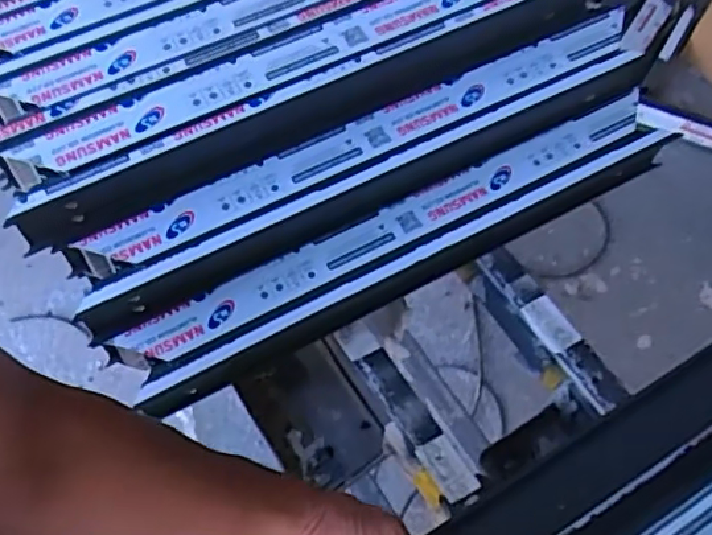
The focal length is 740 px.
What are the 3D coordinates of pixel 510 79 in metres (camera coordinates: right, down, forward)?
(0.142, -0.175, 0.705)

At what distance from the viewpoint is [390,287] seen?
2.248 feet

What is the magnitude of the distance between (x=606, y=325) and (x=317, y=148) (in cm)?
113.1

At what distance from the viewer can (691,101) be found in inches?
74.20

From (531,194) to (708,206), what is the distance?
1.216m

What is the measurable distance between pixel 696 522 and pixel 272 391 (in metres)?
0.390

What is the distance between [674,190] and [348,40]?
134.8 cm

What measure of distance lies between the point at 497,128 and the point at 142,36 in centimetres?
33.4

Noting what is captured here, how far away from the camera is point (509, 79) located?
705 mm

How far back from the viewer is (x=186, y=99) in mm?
612

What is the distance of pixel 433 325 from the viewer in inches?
61.50

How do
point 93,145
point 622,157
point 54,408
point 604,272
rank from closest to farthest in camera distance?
point 54,408, point 93,145, point 622,157, point 604,272

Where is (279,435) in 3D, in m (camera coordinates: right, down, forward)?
(-0.079, 0.169, 0.750)

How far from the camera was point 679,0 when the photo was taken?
1936mm

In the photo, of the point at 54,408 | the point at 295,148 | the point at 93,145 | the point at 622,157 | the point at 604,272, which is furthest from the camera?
the point at 604,272

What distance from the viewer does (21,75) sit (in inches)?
24.17

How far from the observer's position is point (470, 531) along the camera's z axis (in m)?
0.586

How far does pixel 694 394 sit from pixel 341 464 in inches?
12.64

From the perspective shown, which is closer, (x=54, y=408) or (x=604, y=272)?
(x=54, y=408)

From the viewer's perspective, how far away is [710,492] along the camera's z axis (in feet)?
1.977

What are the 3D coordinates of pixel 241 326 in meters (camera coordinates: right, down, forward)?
(-0.101, 0.052, 0.642)

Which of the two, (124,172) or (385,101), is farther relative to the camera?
(385,101)

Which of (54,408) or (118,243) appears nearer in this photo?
(54,408)
